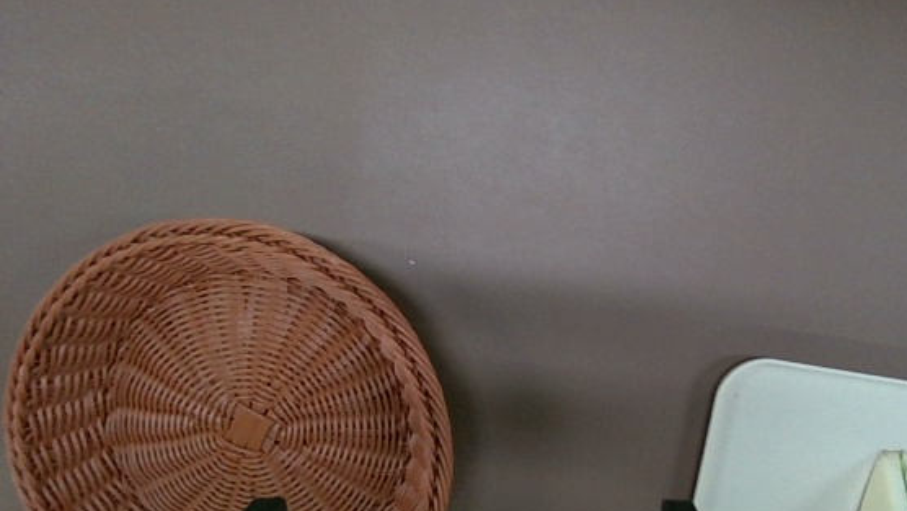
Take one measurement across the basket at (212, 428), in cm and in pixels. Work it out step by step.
Physical size ≈ 28.9 cm
Edges: (15, 353), (448, 503)
Size in pixels = sqrt((448 - 15)^2 + (503 - 353)^2) = 458 px
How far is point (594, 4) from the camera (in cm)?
40.6
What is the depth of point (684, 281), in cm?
43.1
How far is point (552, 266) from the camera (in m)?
0.433
